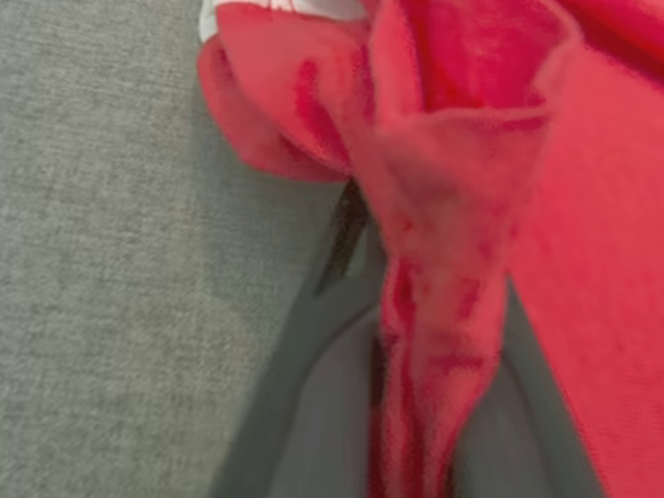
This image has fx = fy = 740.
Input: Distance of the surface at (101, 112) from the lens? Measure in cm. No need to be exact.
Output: It's 15 centimeters away.
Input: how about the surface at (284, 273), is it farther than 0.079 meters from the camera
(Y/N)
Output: Y
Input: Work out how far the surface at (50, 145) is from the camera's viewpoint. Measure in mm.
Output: That's 148 millimeters.
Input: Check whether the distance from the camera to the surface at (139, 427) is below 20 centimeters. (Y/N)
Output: Y
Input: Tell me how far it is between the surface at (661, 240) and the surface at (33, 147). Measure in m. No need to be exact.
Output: It comes to 0.13 meters.
